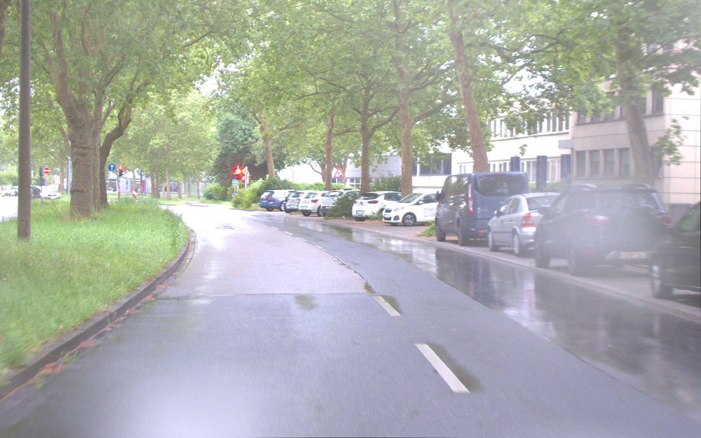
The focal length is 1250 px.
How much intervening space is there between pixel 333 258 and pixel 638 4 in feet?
28.3

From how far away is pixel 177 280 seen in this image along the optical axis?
22413mm

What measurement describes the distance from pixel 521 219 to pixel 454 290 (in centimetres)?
982

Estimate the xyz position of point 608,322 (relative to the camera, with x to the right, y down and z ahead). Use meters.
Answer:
(4.47, 1.84, 21.47)

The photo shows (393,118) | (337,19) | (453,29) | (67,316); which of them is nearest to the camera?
(67,316)

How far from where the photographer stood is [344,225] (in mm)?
62678

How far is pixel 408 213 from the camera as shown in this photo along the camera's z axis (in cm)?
5233

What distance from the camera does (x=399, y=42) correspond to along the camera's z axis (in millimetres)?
56391

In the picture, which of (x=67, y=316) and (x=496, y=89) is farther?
(x=496, y=89)

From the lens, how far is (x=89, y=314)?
45.0 feet

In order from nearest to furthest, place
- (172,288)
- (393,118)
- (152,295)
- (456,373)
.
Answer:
(456,373) → (152,295) → (172,288) → (393,118)

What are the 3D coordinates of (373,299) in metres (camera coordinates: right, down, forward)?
(0.37, 1.23, 18.20)

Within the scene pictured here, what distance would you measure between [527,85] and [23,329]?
142ft

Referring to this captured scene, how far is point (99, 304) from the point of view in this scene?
14.4 metres

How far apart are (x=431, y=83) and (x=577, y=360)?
170ft

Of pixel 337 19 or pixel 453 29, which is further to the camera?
pixel 337 19

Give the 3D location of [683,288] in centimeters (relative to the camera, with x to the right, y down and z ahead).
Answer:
(452, 99, 1686)

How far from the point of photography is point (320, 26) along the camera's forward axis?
5400 cm

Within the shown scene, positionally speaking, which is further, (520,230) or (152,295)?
(520,230)

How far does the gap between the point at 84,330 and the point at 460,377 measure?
4566 millimetres

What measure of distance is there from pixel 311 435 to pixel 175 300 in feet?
35.7

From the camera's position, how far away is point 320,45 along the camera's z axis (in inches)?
2259

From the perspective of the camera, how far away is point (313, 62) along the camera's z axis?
189ft
